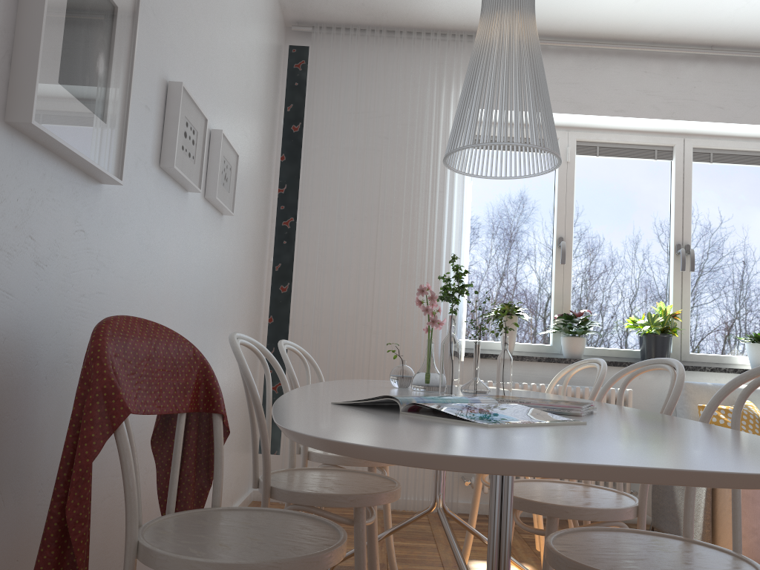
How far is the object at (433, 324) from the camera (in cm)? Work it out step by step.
Edge pixels: (430, 284), (425, 391)
Real span ≈ 34.2 cm
Apparent span = √((430 - 425)² + (391 - 284)²) = 107 px
Focal length ≈ 660 px
Distance from the camera = focal length · real span / apparent span = 660 · 34.2 / 107 = 211.0 cm
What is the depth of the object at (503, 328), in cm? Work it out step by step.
Edge pixels: (501, 303), (509, 395)
Real span ≈ 28.2 cm
Apparent span = √((509 - 501)² + (395 - 303)²) = 92 px
Distance from the camera = focal length · real span / apparent span = 660 · 28.2 / 92 = 202.3 cm
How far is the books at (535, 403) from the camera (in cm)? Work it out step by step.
Edge pixels: (469, 400), (595, 408)
Real span ≈ 28.8 cm
Apparent span = √((595 - 469)² + (408 - 400)²) = 126 px
Distance from the camera = focal length · real span / apparent span = 660 · 28.8 / 126 = 150.9 cm
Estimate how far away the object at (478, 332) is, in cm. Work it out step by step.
Edge pixels: (478, 290), (474, 395)
Real span ≈ 29.8 cm
Apparent span = √((478 - 474)² + (395 - 290)²) = 105 px
Distance from the camera = focal length · real span / apparent span = 660 · 29.8 / 105 = 187.3 cm
